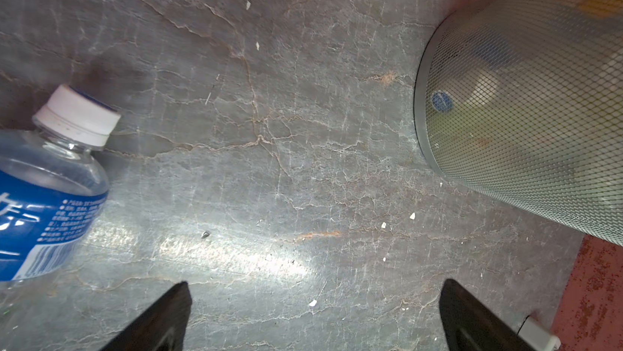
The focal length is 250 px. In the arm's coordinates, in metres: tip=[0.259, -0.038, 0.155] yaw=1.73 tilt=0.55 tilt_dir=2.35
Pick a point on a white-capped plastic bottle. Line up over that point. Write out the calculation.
White-capped plastic bottle: at (30, 176)
Where the gripper would land: (241, 187)
Offset right in the image ≈ -0.107 m
Offset up in the image ≈ 0.036 m
Image right, in the arm's axes = (cos(yaw), sin(yaw)) = (cos(1.73), sin(1.73)) = (-0.159, 0.987)
Image up, in the arm's axes = (-sin(yaw), cos(yaw)) = (-0.987, -0.159)
Move = offset right · image right + offset up · image up = -0.107 · (-0.159, 0.987) + 0.036 · (-0.987, -0.159) = (-0.019, -0.111) m
Goal = tip + move = (0.259, -0.038) + (-0.019, -0.111) = (0.240, -0.149) m
Length of the move = √((-0.019)² + (-0.111)²) = 0.113 m
Lined up already (within 0.02 m)? 0.113 ≥ 0.02, so no
